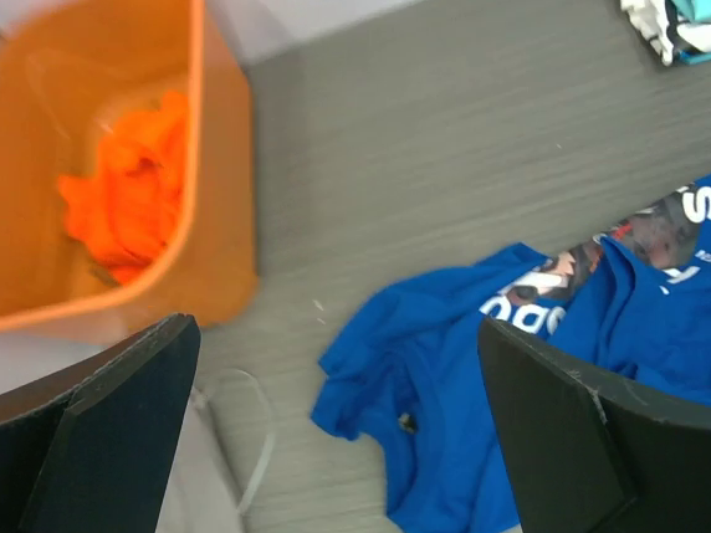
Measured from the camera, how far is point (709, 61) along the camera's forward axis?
19.02 inches

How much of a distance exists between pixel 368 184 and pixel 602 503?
1.599 ft

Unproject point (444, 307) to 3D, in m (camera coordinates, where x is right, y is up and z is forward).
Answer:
(0.080, -0.037, 0.441)

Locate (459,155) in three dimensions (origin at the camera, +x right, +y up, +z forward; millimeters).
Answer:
(112, 119, 528)

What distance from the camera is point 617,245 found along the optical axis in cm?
38.8

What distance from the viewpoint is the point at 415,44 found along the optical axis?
598 mm

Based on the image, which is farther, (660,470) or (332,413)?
(332,413)

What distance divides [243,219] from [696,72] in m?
0.479

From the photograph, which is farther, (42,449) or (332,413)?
(332,413)

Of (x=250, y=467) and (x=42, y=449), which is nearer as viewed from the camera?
(x=42, y=449)

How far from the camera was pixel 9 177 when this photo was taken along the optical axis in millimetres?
534

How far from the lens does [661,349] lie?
0.394m

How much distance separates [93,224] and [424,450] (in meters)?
0.374

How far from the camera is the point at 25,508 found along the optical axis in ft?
0.222

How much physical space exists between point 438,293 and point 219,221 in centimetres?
21.3

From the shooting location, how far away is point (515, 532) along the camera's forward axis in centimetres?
39.3

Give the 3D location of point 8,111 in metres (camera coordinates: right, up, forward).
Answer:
(-0.399, 0.179, 0.550)

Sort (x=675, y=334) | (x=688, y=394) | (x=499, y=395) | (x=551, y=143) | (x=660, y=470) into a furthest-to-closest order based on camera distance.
(x=551, y=143) → (x=675, y=334) → (x=688, y=394) → (x=499, y=395) → (x=660, y=470)

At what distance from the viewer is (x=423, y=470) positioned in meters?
0.412

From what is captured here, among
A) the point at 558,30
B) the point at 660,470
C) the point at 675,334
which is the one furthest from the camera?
the point at 558,30

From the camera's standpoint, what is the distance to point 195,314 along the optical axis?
47.1cm

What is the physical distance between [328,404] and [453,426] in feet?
0.364

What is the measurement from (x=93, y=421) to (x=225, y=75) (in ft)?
1.712
